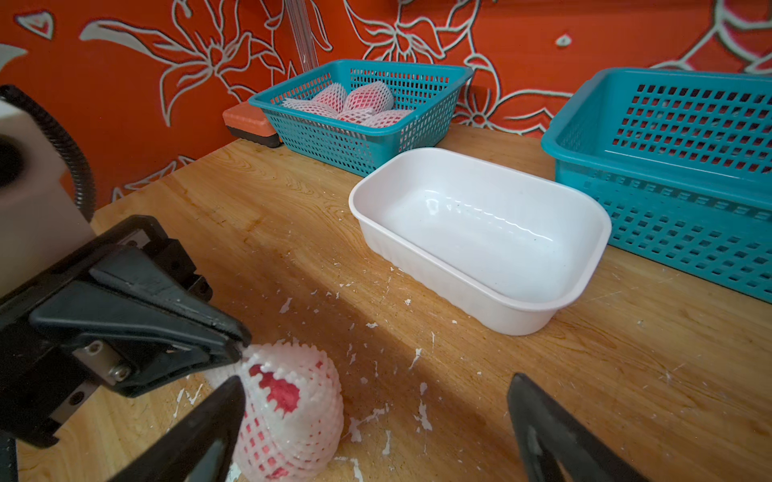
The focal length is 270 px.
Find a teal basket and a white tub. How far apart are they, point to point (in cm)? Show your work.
Teal basket: at (658, 141), depth ~ 38.5 cm
White tub: at (499, 236), depth ~ 33.9 cm
Difference across the image ~ 27.8 cm
Depth difference = 38.5 - 33.9 = 4.6 cm
Straight-line distance = sqrt(difference across the image**2 + depth difference**2) = sqrt(27.8**2 + 4.6**2) = 28.2 cm
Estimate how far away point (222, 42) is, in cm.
63.4
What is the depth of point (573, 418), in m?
0.072
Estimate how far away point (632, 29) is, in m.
0.376
